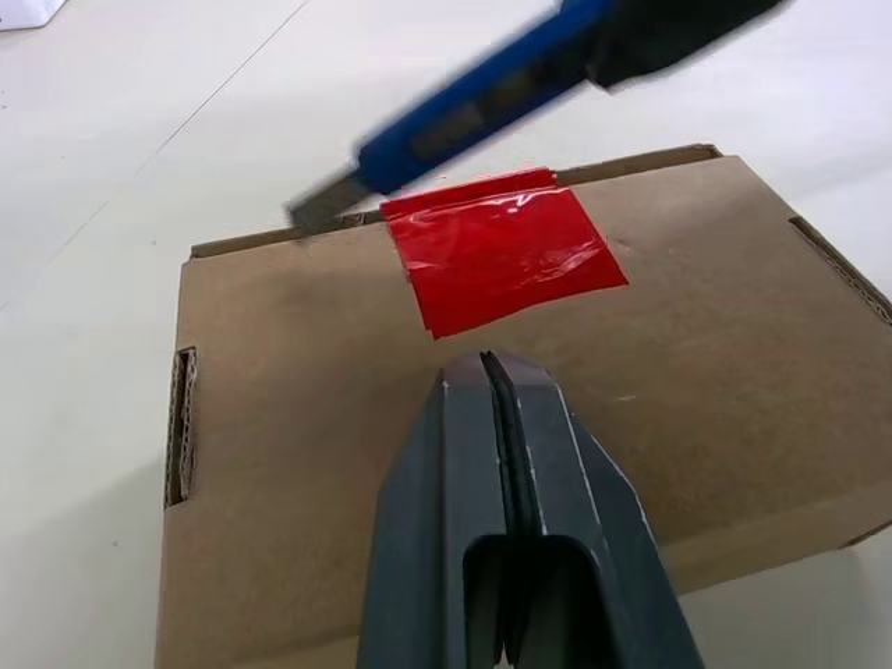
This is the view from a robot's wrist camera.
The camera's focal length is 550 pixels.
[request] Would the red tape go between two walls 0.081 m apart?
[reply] Yep
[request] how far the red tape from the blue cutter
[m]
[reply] 0.034 m
